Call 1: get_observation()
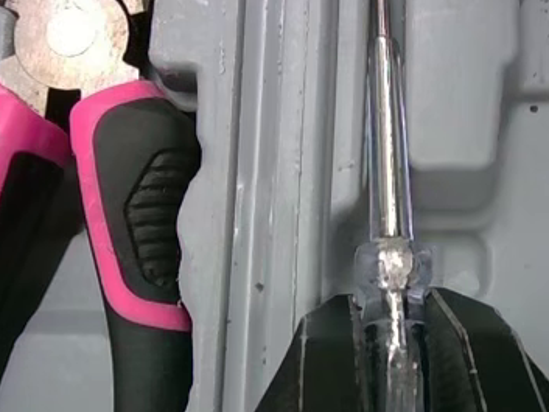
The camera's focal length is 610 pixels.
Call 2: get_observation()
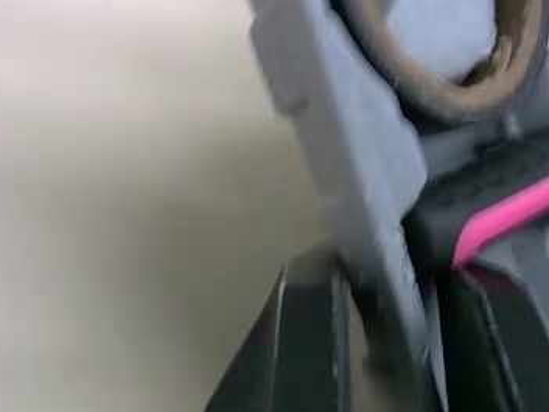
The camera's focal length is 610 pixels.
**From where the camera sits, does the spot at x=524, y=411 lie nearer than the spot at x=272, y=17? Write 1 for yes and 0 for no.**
1

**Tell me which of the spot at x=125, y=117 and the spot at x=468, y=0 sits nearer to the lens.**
Closer: the spot at x=468, y=0

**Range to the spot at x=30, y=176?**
Close to 133 mm.

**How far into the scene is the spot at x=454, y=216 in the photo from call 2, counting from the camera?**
That's 81 mm.

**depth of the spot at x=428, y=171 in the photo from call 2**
Around 94 mm.

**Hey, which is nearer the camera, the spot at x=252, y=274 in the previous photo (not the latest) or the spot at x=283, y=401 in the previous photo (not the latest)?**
Pretty sure it's the spot at x=283, y=401 in the previous photo (not the latest).

